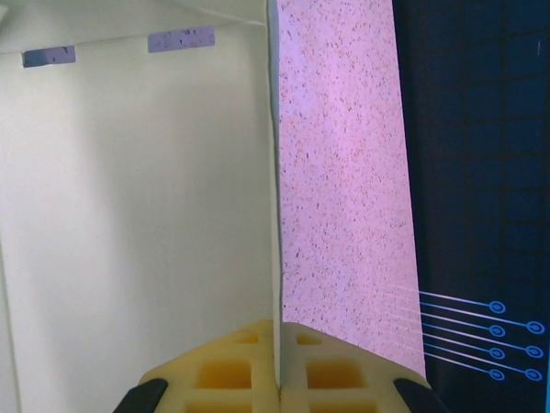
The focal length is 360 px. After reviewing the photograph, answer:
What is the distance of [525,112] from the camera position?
34.4 cm

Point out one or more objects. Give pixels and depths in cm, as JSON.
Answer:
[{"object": "paper box", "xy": [135, 212], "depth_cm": 16.6}]

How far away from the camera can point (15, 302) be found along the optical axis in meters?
0.145

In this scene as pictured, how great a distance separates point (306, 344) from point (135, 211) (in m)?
0.117

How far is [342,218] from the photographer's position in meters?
0.305

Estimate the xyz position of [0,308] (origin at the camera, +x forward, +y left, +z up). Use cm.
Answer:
(13.9, 10.8, -4.0)

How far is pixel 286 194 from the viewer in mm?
245

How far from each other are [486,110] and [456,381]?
0.389 m

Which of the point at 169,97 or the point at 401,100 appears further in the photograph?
the point at 401,100

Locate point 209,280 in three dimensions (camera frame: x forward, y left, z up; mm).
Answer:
(190, 35, -39)

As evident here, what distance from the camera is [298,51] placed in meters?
0.245

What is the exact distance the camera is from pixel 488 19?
1.090 feet

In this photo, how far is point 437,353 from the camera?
0.520 meters

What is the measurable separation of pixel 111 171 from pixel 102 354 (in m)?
0.083

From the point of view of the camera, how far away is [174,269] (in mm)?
178

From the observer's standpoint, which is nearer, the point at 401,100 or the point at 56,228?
the point at 56,228

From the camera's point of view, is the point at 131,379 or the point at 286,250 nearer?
the point at 131,379

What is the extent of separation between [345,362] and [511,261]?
1.389 feet
